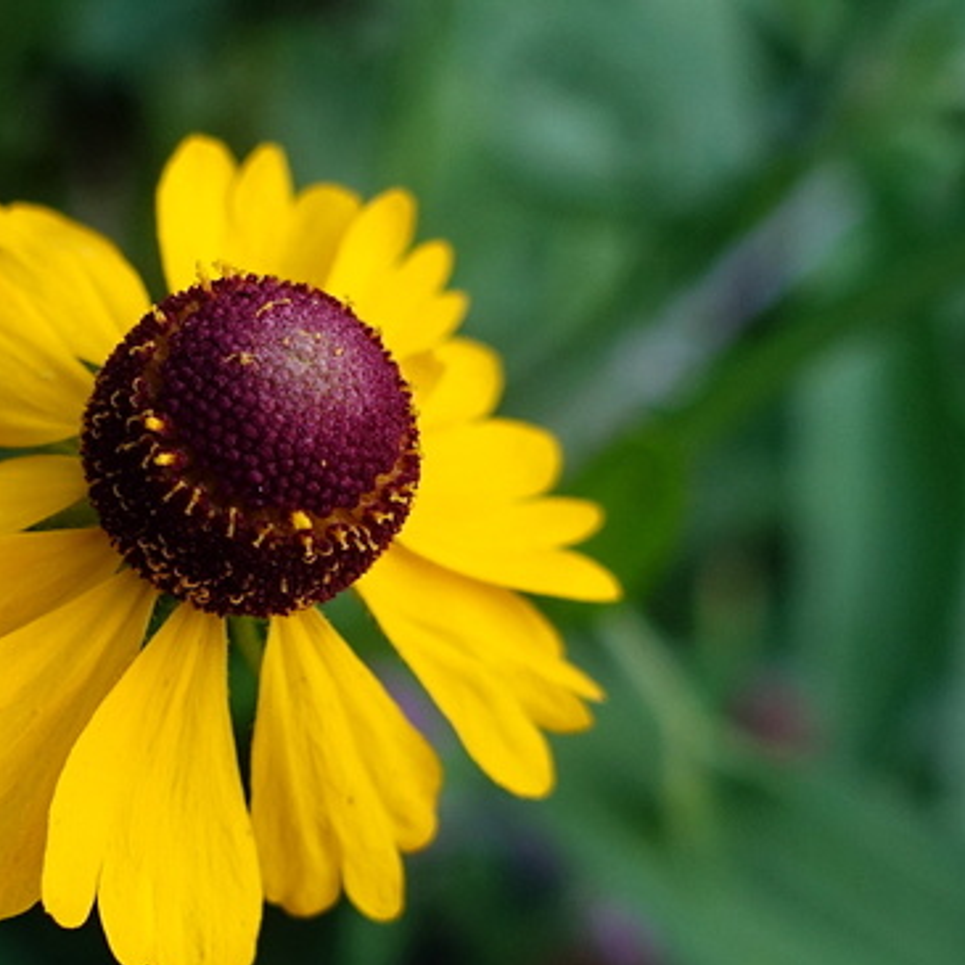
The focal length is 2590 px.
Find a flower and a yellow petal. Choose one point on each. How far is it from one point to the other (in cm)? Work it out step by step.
Flower: at (204, 543), depth ≈ 9.7 cm
Yellow petal: at (162, 820), depth ≈ 9.6 cm
Offset in the image plane ≈ 1.0 cm
Depth offset = 9.7 - 9.6 = 0.1 cm
Distance = sqrt(offset in the image plane^2 + depth offset^2) = sqrt(1.0^2 + 0.1^2) = 1.0 cm
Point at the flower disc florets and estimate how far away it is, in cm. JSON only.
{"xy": [249, 448], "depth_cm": 9.8}
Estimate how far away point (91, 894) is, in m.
0.092
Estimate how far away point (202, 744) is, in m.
0.098
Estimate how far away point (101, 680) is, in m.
0.098
